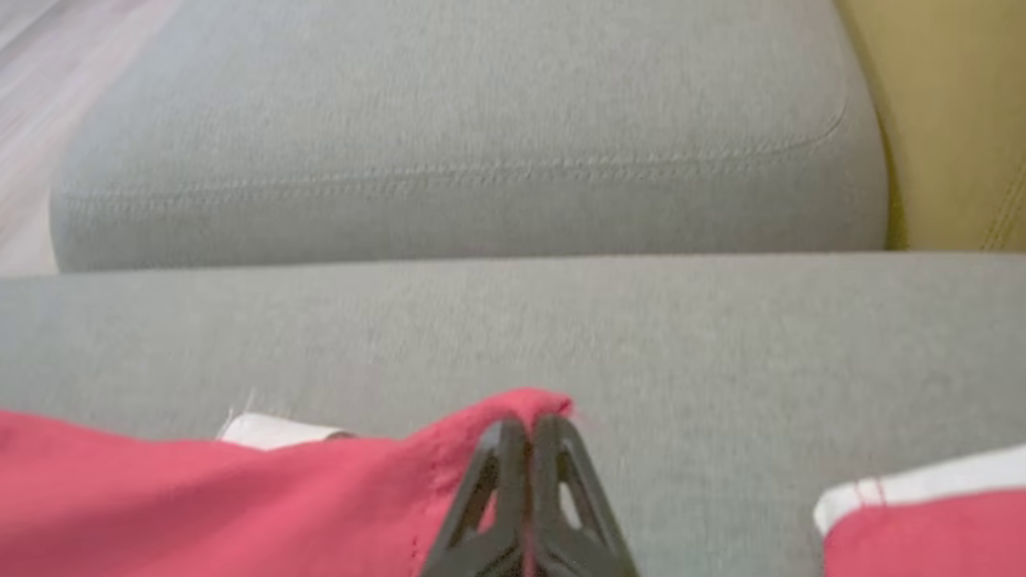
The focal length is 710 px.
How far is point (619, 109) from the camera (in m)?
0.40
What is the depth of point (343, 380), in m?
0.25
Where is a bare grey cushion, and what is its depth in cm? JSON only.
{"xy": [503, 59], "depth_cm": 42.9}
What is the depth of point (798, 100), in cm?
39.6
